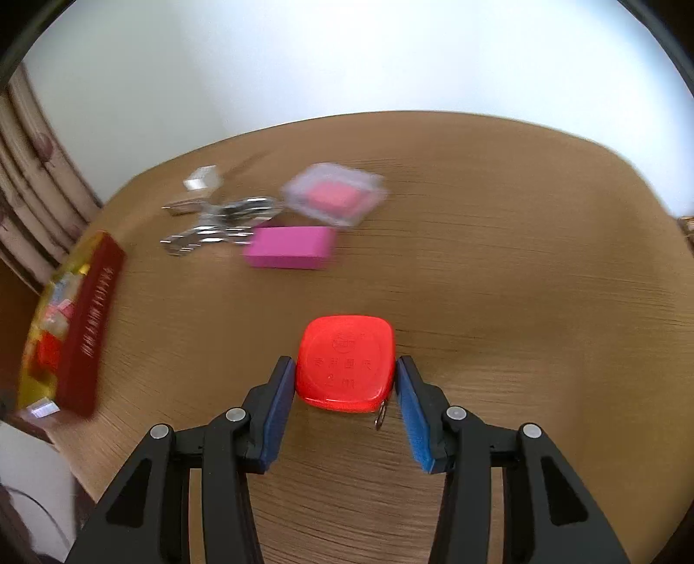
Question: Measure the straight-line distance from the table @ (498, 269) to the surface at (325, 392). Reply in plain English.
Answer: I'd say 15.9 centimetres.

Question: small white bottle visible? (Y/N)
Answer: N

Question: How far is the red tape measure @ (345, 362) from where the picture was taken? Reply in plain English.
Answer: Approximately 11.9 centimetres.

